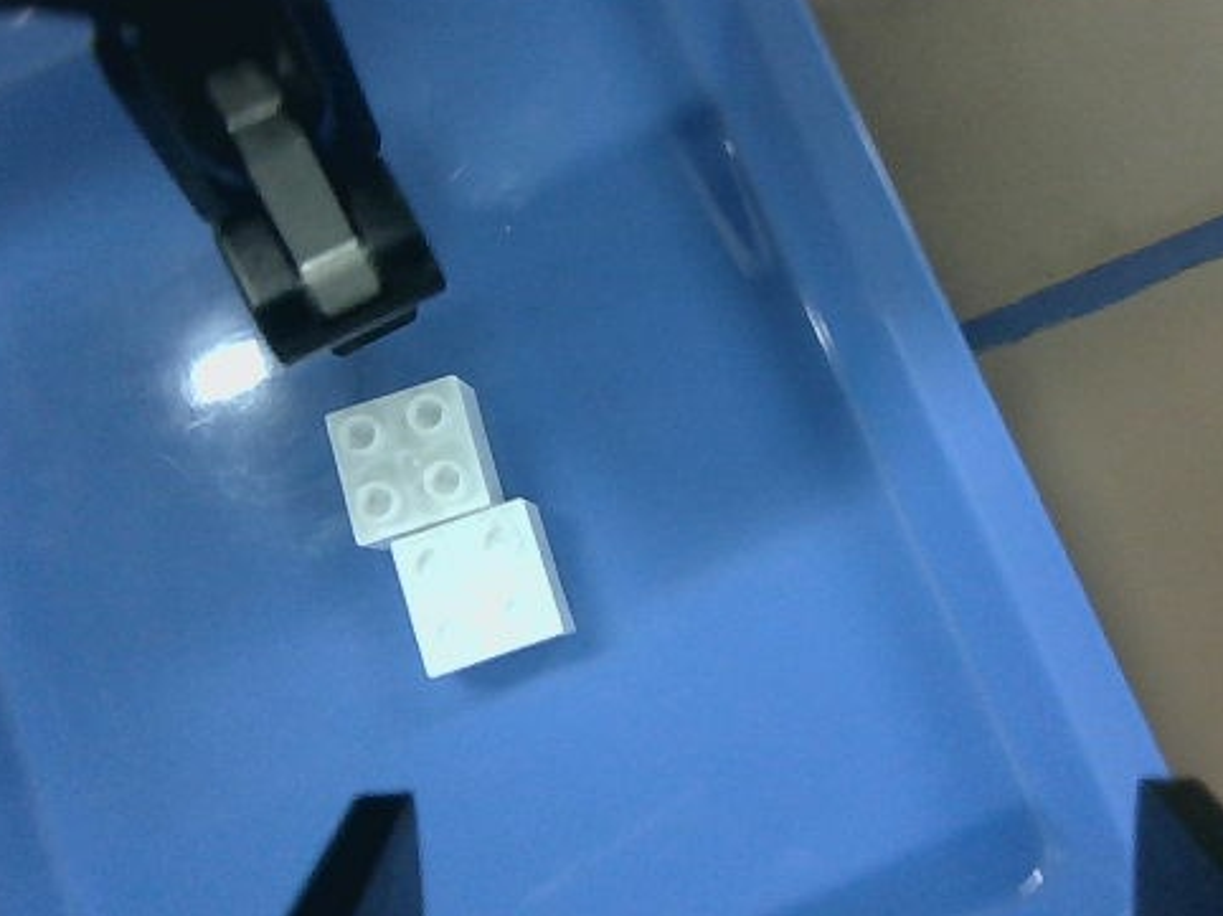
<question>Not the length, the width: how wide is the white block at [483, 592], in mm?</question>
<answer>Approx. 33 mm.</answer>
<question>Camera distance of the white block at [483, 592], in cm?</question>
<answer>Approx. 26.0 cm.</answer>
